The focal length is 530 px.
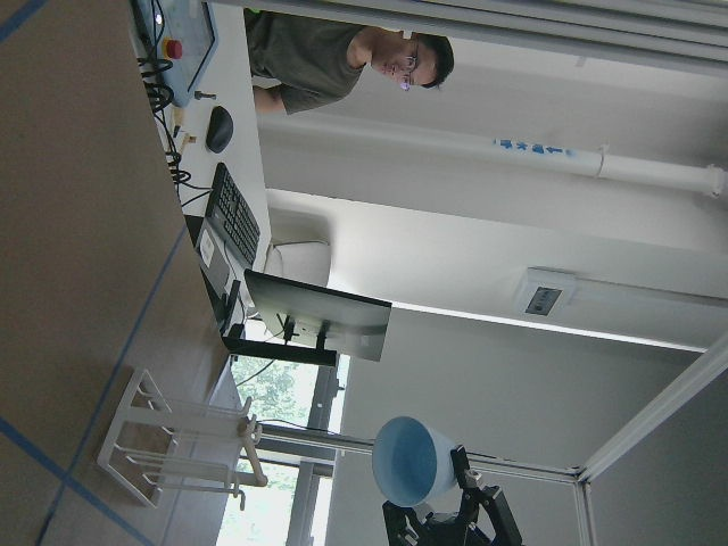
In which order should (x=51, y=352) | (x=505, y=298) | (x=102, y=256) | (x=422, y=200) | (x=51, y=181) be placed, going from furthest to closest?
(x=505, y=298) → (x=422, y=200) → (x=102, y=256) → (x=51, y=352) → (x=51, y=181)

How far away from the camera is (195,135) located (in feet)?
3.58

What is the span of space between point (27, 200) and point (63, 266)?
0.09 metres

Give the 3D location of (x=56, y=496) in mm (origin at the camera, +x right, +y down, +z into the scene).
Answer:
(-341, 244, 582)

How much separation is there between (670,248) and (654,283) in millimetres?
276

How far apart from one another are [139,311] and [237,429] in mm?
211

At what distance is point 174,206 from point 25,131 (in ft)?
1.09

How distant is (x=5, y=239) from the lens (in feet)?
1.48

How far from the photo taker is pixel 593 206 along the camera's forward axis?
2.50 metres

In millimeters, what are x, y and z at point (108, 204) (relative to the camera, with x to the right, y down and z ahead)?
(-294, -82, 607)

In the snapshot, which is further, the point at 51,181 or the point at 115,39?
the point at 115,39

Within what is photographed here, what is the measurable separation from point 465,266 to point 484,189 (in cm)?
42.0

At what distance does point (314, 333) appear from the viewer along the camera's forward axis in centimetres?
134.7

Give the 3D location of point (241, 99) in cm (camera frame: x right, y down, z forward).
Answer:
(-31.2, -44.8, 134.4)

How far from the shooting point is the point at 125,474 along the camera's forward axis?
2.430ft

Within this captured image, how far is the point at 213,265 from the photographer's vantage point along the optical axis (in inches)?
44.06

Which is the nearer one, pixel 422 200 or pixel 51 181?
pixel 51 181

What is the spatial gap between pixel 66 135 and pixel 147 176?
17.7 centimetres

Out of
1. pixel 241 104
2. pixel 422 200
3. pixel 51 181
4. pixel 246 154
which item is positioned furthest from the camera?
pixel 422 200

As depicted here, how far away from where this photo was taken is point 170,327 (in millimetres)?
834

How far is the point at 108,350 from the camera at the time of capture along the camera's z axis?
0.65 metres

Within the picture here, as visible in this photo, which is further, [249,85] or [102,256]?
[249,85]

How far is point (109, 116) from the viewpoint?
58.3 cm
